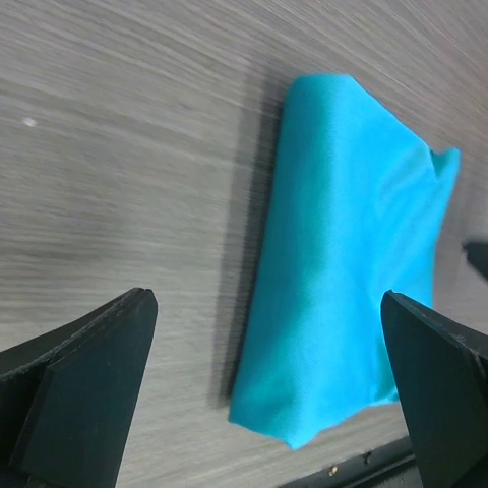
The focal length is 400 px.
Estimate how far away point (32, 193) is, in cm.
17.2
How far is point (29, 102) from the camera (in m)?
0.17
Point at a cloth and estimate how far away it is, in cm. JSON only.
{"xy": [362, 190], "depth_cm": 24.3}
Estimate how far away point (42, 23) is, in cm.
16.6
